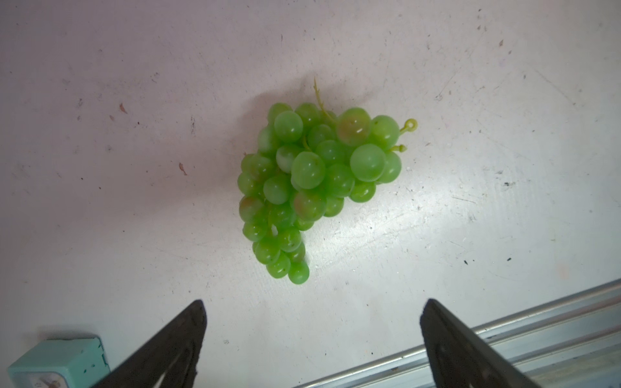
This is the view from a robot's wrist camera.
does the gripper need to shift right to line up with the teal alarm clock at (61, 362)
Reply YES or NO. NO
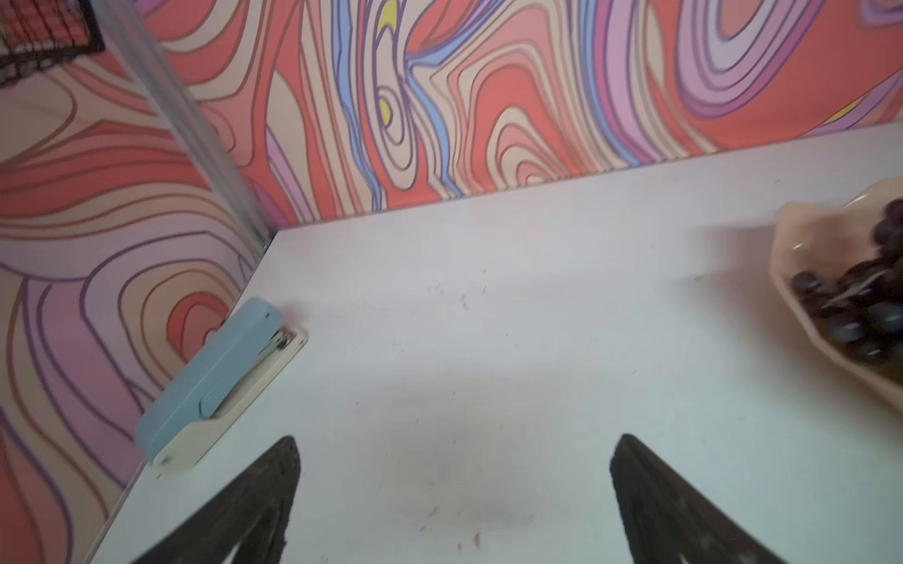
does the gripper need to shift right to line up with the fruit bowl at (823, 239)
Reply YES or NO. YES
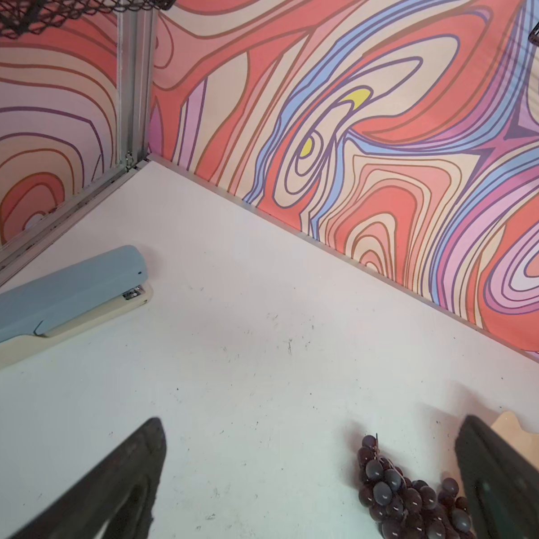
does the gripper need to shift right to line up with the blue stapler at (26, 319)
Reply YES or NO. NO
